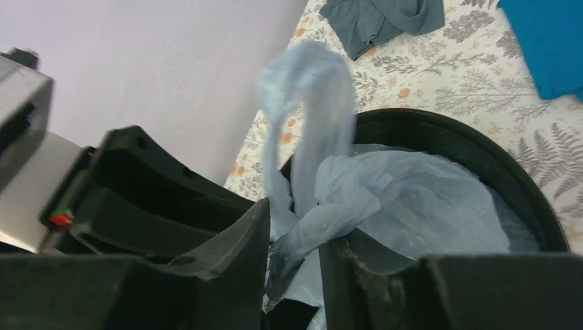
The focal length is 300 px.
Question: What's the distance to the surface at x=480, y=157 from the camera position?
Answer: 7.6 in

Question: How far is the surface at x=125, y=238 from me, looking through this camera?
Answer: 5.2 in

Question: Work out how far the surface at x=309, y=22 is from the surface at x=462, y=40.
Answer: 16.4 in

